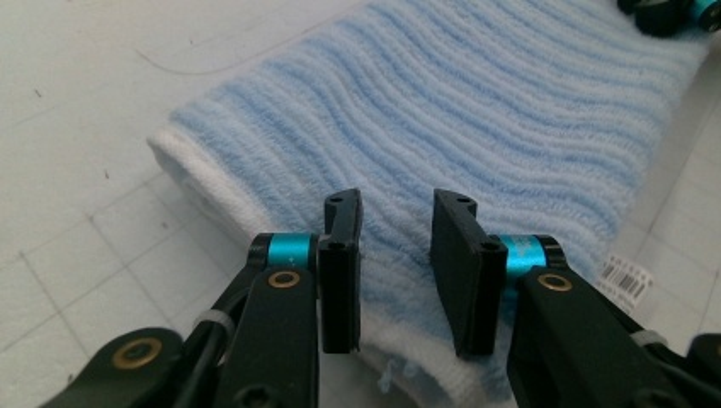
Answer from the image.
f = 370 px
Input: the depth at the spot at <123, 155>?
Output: ~137 millimetres
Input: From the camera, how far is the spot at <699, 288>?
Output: ~128 millimetres
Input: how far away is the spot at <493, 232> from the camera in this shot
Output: ~105 millimetres
